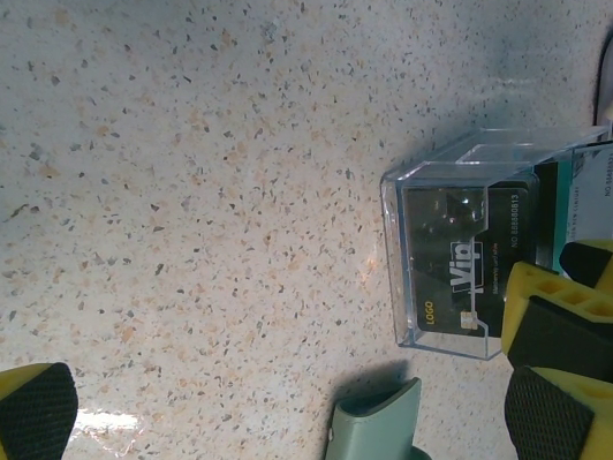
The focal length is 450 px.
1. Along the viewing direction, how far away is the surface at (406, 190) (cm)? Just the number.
22.5
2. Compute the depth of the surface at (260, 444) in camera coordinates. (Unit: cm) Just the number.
20.8
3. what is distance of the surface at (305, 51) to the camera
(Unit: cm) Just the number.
17.7
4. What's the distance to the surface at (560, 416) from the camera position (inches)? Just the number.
3.1
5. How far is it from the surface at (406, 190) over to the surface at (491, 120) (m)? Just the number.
0.104
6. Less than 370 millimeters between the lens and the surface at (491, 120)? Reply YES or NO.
YES.
